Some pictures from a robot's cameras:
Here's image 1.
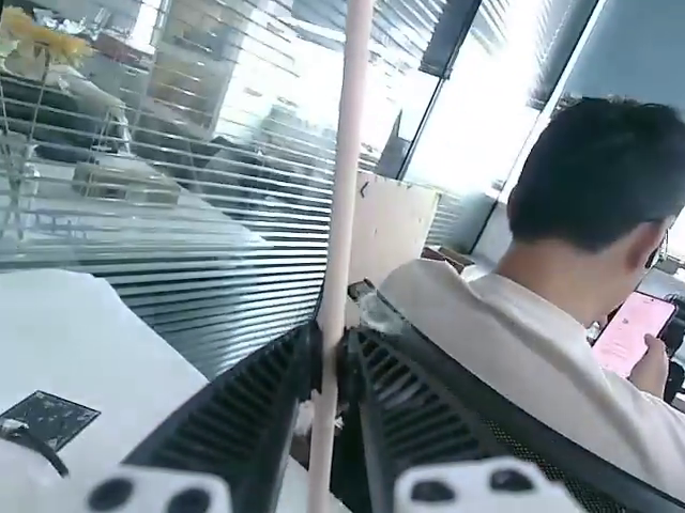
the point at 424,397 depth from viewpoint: 10.0 cm
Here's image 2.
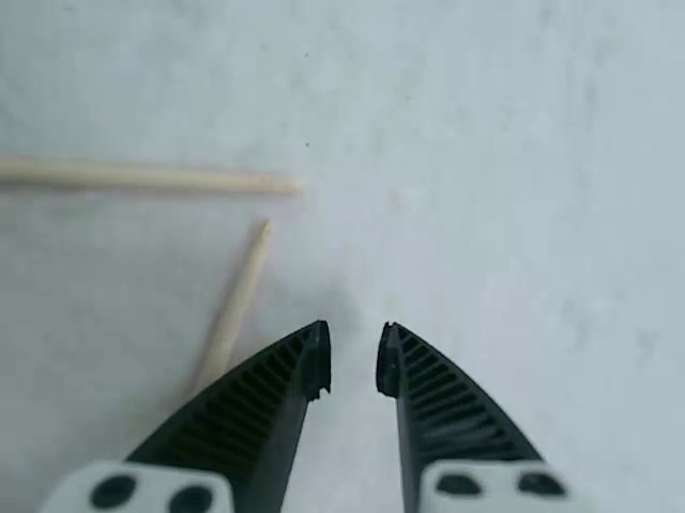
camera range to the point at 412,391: 10.1 cm
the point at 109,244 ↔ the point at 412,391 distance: 9.9 cm
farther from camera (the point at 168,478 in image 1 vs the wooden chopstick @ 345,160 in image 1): The wooden chopstick @ 345,160 in image 1
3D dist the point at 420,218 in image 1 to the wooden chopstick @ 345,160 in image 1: 115.7 cm
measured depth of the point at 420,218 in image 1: 126.5 cm
